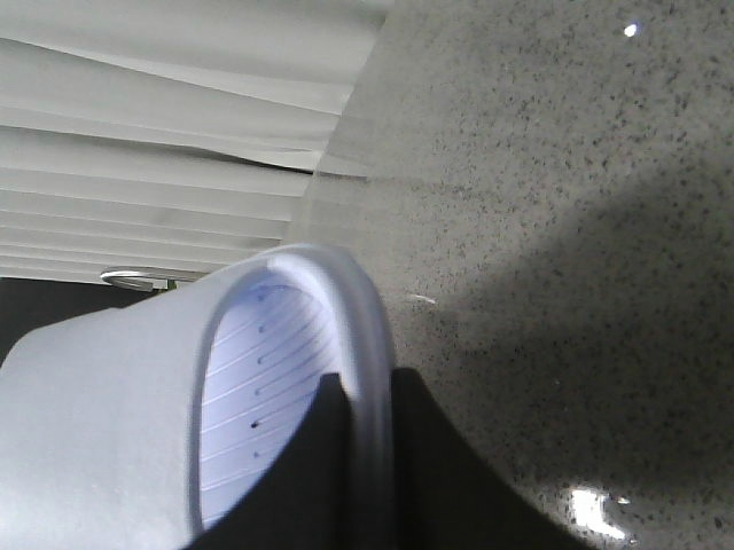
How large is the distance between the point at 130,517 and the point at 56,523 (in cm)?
3.2

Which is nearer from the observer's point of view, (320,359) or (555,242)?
(320,359)

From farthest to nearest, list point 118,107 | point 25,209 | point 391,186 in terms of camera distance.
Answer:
point 25,209
point 118,107
point 391,186

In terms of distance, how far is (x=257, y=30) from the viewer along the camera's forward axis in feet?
2.076

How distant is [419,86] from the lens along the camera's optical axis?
474mm

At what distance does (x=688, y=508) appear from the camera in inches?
6.82

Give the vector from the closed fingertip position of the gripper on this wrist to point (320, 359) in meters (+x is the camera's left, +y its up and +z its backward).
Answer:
(0.015, 0.004, -0.045)

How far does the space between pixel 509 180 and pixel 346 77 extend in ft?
1.516

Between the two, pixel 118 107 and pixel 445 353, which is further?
pixel 118 107

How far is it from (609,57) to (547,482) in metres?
0.181

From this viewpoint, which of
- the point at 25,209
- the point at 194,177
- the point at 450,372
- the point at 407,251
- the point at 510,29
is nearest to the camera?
the point at 510,29

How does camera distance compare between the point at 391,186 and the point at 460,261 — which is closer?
the point at 460,261

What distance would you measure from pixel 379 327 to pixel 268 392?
0.078 meters

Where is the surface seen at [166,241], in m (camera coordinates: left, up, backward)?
(0.546, 0.058, -1.505)

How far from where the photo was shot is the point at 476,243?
1.098 feet

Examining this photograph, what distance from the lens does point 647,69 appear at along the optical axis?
0.212m

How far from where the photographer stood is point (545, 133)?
0.275m

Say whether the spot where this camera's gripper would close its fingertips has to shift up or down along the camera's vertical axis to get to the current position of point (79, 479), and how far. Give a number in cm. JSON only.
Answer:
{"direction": "down", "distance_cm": 2.0}

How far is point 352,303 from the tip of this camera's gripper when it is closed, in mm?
24

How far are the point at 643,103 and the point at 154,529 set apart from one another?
0.689 ft

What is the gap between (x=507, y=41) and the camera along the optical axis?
0.325m

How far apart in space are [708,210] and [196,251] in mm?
1533

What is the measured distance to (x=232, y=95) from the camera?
0.776m

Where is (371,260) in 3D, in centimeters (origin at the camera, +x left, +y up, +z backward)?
(0.0, 0.2, -56.6)

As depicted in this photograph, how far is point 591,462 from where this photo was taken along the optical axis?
0.715ft

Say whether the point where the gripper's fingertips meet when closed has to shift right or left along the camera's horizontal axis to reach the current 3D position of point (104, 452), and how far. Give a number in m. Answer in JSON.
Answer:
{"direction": "left", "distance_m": 0.062}

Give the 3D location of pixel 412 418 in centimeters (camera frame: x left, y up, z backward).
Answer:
(-0.7, -2.5, -9.1)
